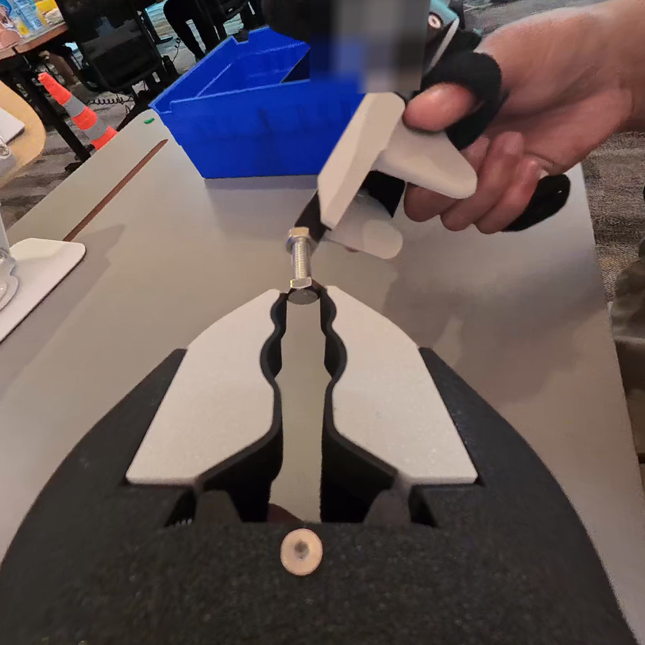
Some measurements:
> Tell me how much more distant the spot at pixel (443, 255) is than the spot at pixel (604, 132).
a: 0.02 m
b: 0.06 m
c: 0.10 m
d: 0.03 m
c: 0.10 m
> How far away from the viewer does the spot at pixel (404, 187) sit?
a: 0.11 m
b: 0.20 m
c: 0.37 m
b: 0.20 m
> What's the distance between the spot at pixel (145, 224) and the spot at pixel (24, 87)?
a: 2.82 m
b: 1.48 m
a: 2.82 m
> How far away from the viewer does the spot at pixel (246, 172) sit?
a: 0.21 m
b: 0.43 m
b: 0.43 m
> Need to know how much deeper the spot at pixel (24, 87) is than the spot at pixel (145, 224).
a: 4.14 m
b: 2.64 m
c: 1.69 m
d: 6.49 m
c: 1.69 m
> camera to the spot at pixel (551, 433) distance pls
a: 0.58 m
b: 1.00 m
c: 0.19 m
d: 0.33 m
c: 0.19 m
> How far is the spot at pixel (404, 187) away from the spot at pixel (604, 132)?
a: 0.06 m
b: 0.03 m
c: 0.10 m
c: 0.10 m
